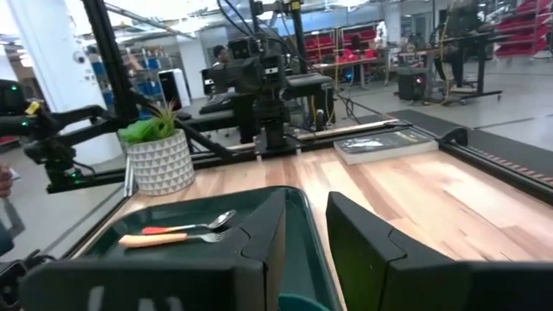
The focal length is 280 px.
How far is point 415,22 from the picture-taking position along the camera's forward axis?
4.928 m

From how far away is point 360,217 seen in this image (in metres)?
0.082

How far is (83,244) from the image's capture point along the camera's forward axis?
50.6cm

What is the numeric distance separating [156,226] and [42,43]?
152.99 inches

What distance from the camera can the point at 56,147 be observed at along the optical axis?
0.628 meters

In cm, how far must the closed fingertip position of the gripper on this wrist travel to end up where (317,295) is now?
23.5

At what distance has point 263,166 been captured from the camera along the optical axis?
723mm

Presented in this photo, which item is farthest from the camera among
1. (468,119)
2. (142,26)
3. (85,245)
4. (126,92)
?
(142,26)

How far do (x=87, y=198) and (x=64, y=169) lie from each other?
92 millimetres

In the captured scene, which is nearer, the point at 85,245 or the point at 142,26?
the point at 85,245

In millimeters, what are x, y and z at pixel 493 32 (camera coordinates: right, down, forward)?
(3647, -2171, 4752)

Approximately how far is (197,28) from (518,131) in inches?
192.80

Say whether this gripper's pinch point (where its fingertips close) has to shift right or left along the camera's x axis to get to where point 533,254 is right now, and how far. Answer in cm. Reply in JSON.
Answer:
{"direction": "right", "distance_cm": 27.6}

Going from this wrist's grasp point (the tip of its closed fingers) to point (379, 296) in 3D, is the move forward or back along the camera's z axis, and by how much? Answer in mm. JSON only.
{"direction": "back", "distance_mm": 47}

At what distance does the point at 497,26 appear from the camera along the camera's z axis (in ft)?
15.499

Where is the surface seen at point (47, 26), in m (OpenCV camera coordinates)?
(-2.655, -1.506, 3.148)

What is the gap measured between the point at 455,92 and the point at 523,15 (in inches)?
63.25

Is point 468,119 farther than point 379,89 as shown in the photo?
No

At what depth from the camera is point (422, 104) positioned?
4.989 meters

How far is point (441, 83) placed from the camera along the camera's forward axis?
16.395 ft

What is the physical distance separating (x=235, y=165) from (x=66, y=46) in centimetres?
378.2

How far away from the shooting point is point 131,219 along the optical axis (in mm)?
516

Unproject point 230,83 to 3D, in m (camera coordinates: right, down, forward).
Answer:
(-0.101, -0.149, 0.554)

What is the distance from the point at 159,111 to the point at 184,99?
1.485m

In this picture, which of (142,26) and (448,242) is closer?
(448,242)

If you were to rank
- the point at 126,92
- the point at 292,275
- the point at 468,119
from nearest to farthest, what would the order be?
the point at 292,275, the point at 126,92, the point at 468,119

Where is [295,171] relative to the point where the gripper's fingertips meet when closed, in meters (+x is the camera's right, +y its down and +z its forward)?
(0.022, 0.011, 0.550)
